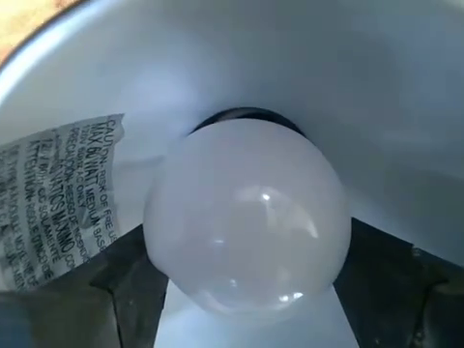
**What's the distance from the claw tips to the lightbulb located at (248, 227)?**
About 40 mm from the lightbulb located at (248, 227).

